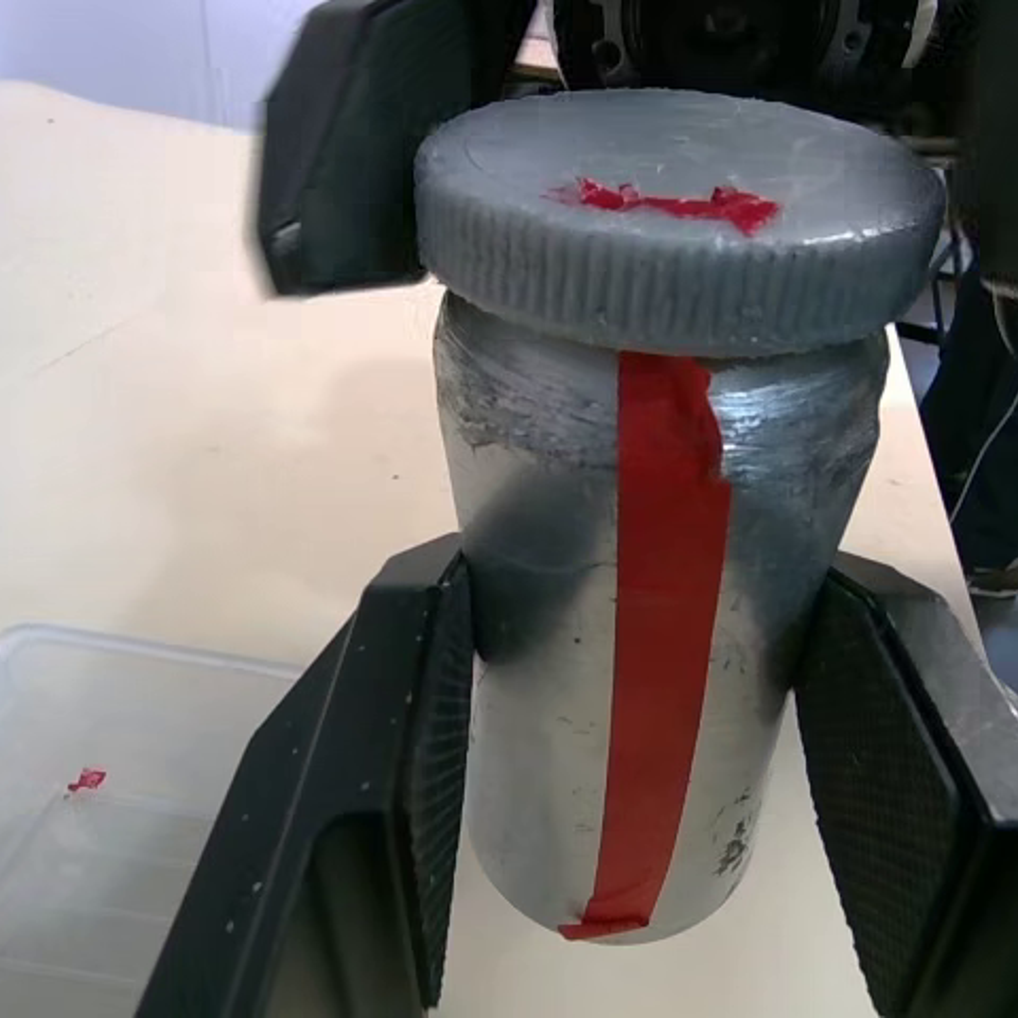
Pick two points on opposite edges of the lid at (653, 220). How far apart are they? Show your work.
Physical span ≈ 4.1 cm
Edge pixels: (418, 201), (933, 244)
Span in the image = √((933 - 418)² + (244 - 201)²) = 517 px
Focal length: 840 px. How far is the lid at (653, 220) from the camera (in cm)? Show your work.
Depth = focal length × physical span / span in the image = 840 × 4.1 / 517 = 6.7 cm
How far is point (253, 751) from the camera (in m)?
0.065
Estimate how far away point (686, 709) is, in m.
0.082
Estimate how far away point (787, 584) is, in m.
0.077
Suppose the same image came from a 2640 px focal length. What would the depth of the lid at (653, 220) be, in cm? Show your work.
Depth = focal length × physical span / span in the image = 2640 × 4.1 / 517 = 20.9 cm
